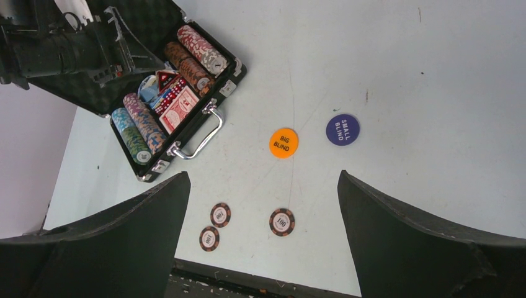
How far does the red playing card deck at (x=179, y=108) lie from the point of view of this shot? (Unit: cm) 52.3
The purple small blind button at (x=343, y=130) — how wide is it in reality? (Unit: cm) 4.8
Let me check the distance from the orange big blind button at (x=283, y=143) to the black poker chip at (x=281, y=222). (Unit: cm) 12.2
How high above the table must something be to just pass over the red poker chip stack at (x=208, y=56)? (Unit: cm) 4.8
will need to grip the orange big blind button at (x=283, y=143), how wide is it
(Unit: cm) 4.8
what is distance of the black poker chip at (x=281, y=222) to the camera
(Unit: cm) 39.5
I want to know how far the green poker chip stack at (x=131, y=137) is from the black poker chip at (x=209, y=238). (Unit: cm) 26.7
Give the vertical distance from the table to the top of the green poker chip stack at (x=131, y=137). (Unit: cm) 4.6
